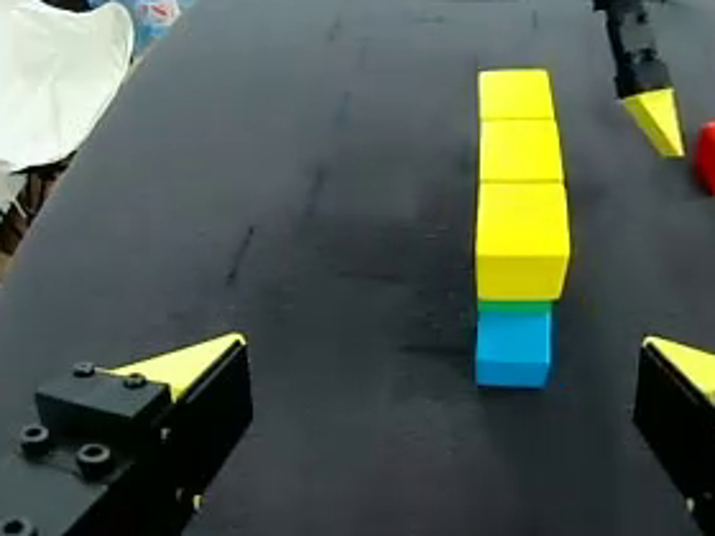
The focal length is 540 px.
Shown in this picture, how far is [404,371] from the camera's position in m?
0.248

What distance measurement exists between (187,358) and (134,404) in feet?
0.085

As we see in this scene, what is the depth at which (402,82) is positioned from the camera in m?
0.358

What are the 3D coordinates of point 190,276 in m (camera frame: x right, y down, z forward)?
(-0.097, 0.008, 0.302)

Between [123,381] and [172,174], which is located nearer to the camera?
[123,381]

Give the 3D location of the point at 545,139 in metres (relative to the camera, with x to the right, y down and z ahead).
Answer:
(0.071, -0.048, 0.191)

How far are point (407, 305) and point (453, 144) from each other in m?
0.112

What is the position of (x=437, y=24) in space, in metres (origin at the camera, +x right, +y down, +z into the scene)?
(0.061, -0.191, 0.389)

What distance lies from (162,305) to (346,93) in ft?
0.624

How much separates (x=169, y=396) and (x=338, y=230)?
8.57 inches

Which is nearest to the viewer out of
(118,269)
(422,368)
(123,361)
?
(422,368)

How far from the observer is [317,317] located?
0.273m

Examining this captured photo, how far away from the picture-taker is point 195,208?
330 mm

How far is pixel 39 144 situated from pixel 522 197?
1240mm

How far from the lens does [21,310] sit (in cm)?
31.2

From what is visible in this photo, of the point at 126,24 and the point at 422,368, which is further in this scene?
the point at 126,24

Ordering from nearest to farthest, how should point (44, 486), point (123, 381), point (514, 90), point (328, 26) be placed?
point (44, 486) < point (123, 381) < point (514, 90) < point (328, 26)

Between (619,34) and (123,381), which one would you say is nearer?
(123,381)

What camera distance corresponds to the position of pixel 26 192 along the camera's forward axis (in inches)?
48.26

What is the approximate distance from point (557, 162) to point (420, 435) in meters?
0.131

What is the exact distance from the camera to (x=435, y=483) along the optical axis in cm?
21.7

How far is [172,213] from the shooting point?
33.2cm

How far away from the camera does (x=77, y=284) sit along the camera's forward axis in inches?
12.39
